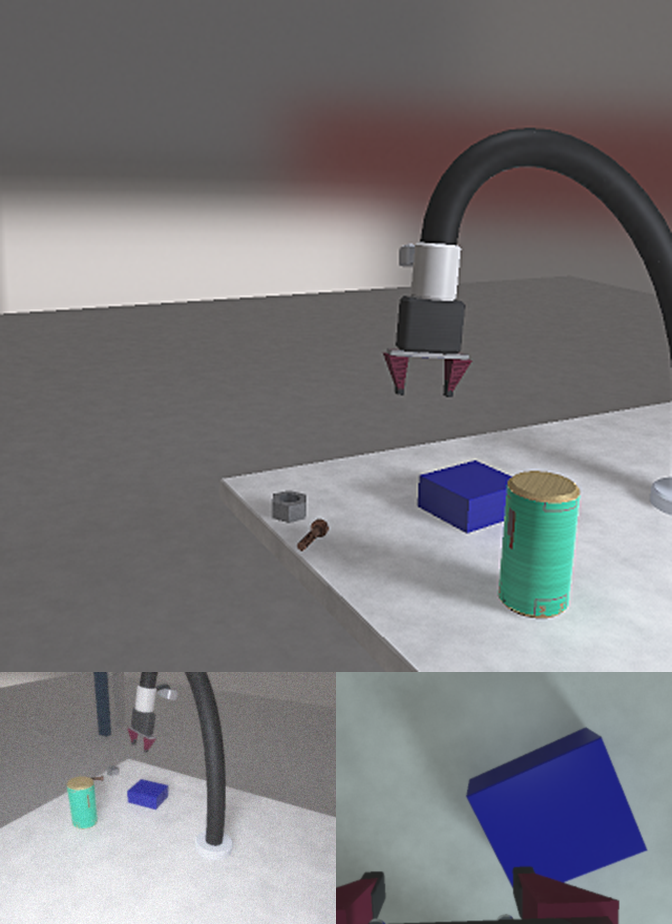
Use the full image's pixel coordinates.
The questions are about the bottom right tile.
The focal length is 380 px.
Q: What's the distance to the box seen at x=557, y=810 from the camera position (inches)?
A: ~9.9 inches.
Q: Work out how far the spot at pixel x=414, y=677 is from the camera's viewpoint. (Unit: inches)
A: ~10.2 inches.
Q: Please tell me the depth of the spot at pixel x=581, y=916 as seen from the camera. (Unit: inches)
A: ~4.4 inches.
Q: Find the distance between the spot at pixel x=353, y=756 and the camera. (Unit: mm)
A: ~275 millimetres.
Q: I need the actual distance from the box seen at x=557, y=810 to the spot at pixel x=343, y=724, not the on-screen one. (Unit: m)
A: ~0.166 metres.
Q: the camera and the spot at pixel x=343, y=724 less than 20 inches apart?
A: Yep.
